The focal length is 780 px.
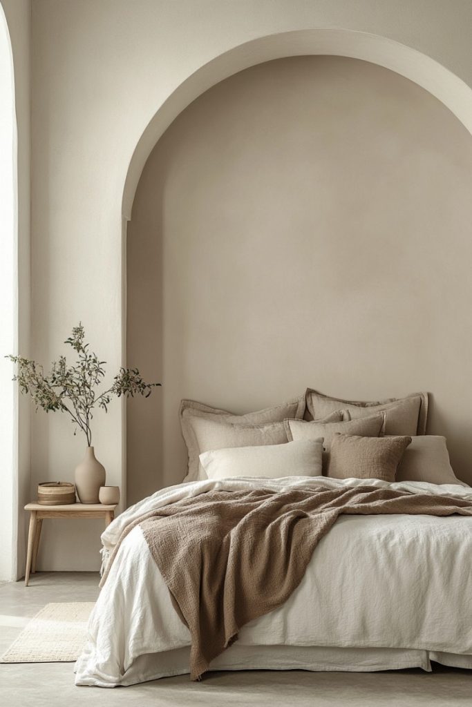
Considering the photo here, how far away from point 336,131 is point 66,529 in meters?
3.23

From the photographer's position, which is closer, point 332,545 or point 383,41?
point 332,545

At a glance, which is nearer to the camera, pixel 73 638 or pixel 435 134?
pixel 73 638

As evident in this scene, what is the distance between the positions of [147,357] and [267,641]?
2631 mm

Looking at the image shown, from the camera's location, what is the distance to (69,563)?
16.2 feet

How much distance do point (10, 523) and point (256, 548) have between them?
6.87 ft

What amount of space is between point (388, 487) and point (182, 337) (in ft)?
6.65

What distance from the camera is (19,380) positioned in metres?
4.64

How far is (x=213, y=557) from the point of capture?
3.18 meters

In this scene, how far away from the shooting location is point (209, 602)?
10.1ft

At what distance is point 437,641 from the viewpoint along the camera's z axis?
10.0 feet

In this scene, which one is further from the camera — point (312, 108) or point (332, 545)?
point (312, 108)

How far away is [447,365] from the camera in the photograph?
17.4ft

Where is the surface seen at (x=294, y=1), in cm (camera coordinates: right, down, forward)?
(37, -224, 495)

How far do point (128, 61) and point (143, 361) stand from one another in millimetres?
1961

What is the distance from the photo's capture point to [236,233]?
5410 mm

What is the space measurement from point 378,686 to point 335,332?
2.78 meters

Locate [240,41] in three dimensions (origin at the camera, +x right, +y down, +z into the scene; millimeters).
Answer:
(31, -1978, 4945)

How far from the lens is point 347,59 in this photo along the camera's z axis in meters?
5.39

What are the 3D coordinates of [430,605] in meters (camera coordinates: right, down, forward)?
(0.77, 0.99, 3.07)

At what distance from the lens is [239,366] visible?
5379 millimetres
